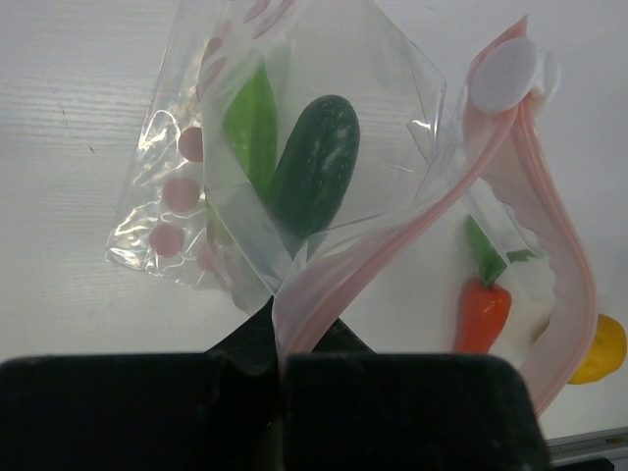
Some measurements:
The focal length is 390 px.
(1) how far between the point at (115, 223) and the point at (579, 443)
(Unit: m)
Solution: 0.587
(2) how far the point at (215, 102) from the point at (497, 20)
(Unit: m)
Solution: 0.240
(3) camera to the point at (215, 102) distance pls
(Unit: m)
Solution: 0.282
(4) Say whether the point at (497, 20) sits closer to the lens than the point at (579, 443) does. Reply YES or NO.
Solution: YES
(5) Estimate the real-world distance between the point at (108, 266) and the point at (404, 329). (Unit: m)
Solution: 0.269
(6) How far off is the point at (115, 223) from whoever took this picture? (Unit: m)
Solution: 0.293
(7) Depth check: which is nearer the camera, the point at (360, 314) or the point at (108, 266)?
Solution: point at (108, 266)
